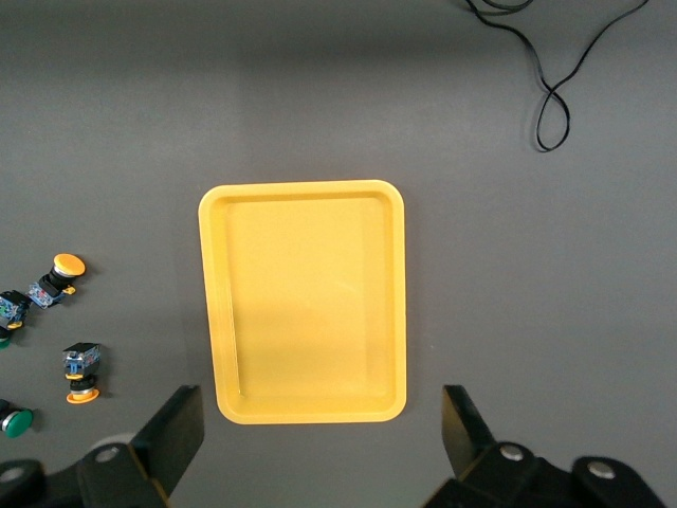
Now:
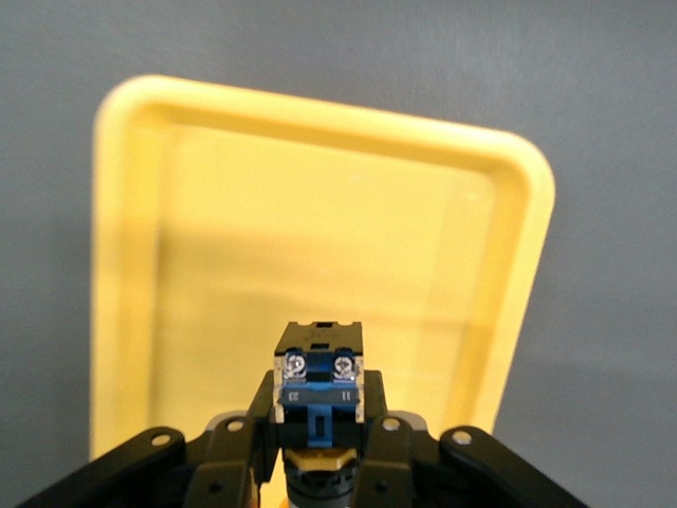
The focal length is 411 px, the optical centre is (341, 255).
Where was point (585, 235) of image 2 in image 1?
[429, 216]
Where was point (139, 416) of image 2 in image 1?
[232, 350]
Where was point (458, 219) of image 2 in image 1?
[367, 221]
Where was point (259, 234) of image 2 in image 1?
[276, 246]
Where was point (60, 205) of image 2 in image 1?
[180, 251]
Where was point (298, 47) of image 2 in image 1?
[278, 159]
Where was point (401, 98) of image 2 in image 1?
[329, 172]
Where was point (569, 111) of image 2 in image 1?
[406, 162]
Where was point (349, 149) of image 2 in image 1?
[310, 199]
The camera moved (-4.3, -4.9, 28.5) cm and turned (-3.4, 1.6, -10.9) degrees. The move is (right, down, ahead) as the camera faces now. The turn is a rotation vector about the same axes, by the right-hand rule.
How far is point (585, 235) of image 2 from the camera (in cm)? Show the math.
Match in image 1: (429, 216)
Lens distortion: small
With the camera's turn undone = (429, 216) rotated by (3.4, -1.6, 10.9) degrees = (426, 208)
Shift in x = 426 - 585 = -159 px
Pixels from centre = 426 - 341 = 85 px
Depth = (focal length * move right - pixels from centre * move ahead) / shift = (411 * (-4.3) - 85 * 28.5) / (-159) = (-1767.3 - 2422.5) / (-159) = -4189.8 / (-159) = 26.4 cm
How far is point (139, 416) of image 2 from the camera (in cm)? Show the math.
Match in image 1: (232, 350)
Lens distortion: small
With the camera's turn undone = (232, 350) rotated by (3.4, -1.6, 10.9) degrees = (207, 302)
Shift in y = 302 - 416 = -114 px
Pixels from centre = 302 - 255 = 47 px
Depth = (focal length * move down - pixels from centre * move ahead) / shift = (411 * (-4.9) - 47 * 28.5) / (-114) = (-2013.9 - 1339.5) / (-114) = -3353.4 / (-114) = 29.4 cm
